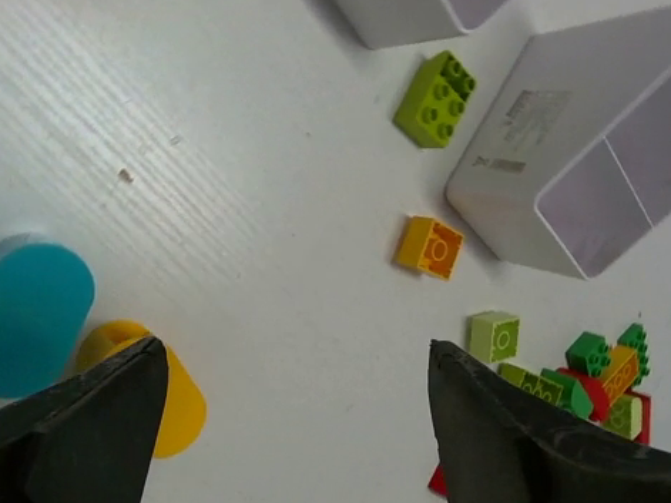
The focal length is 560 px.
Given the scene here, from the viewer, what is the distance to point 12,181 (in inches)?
8.95

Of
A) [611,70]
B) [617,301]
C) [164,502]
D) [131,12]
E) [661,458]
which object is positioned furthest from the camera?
[617,301]

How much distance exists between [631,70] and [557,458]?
0.318 metres

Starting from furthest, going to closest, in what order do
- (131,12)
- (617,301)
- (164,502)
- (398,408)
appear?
1. (617,301)
2. (398,408)
3. (164,502)
4. (131,12)

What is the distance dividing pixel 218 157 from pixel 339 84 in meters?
0.084

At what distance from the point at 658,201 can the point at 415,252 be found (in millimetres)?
169

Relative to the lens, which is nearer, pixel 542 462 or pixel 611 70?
pixel 542 462

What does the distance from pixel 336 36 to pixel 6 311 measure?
0.216 metres

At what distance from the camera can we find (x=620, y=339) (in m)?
0.560

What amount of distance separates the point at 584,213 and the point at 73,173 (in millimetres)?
324

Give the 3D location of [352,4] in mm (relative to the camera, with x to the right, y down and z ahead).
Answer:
(9, -128, 299)

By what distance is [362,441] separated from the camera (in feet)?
1.212

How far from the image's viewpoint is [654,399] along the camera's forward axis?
2.087 ft

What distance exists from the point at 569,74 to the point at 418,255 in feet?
0.486

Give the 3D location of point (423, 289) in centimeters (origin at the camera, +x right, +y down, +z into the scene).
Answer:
(6.0, 2.7, 38.3)

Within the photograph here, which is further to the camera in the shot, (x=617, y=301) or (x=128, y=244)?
(x=617, y=301)

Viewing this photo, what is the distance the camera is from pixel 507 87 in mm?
395

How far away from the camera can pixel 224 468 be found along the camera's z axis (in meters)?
0.308

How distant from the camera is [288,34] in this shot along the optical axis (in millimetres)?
294

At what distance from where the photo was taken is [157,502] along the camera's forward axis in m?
0.286

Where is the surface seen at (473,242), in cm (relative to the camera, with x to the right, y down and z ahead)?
(9.9, -0.6, 40.5)

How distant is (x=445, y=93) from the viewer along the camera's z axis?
0.338 m

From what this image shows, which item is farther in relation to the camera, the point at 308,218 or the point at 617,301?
the point at 617,301
